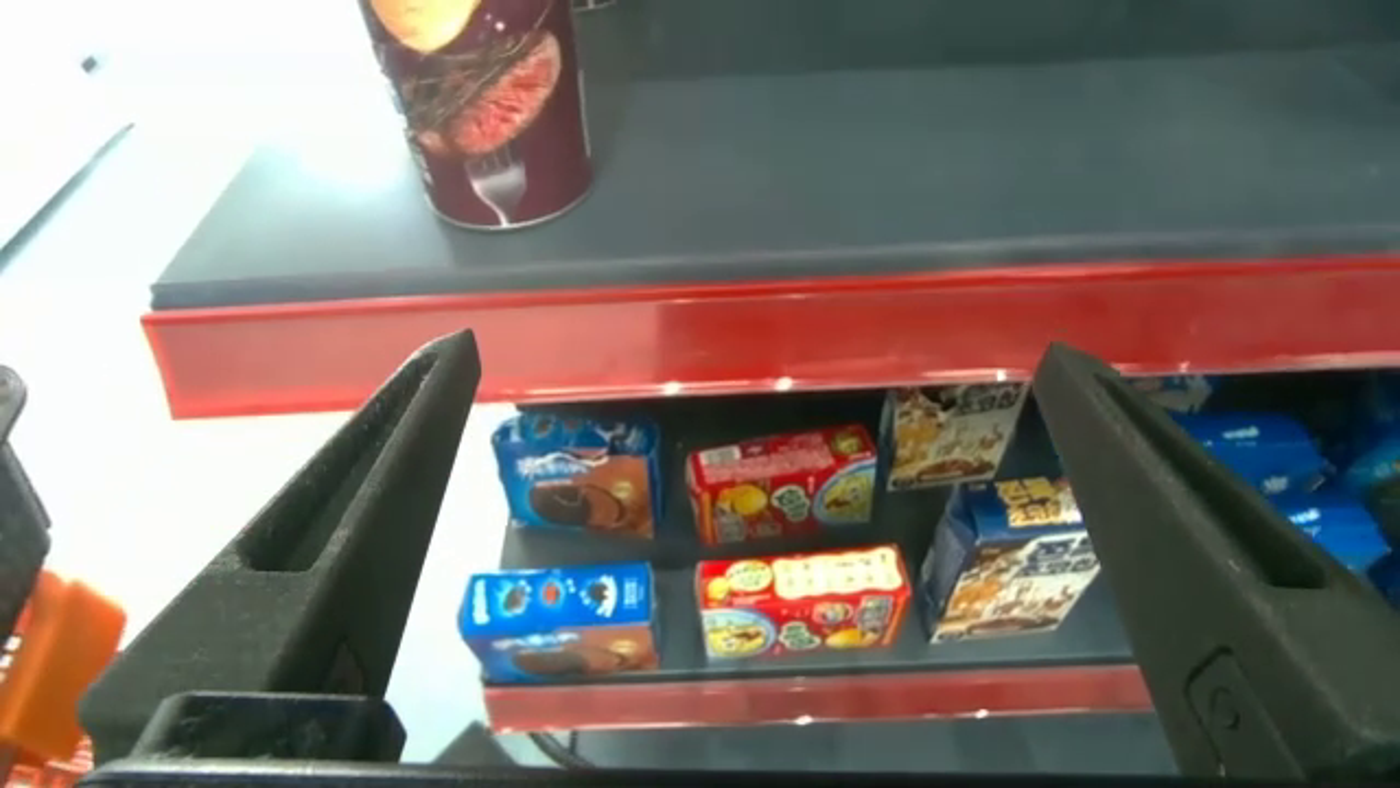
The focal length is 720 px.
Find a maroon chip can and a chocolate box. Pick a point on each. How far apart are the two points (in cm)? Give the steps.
Maroon chip can: pixel (477, 55), depth ≈ 21.7 cm
Chocolate box: pixel (552, 622), depth ≈ 49.1 cm
Offset in the image plane ≈ 26.0 cm
Depth offset = 49.1 − 21.7 = 27.4 cm
Straight-line distance = √(offset in the image plane² + depth offset²) = √(26.0² + 27.4²) = 37.8 cm
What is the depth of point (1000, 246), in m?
0.242
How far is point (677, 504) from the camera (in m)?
0.634
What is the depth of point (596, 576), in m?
0.510
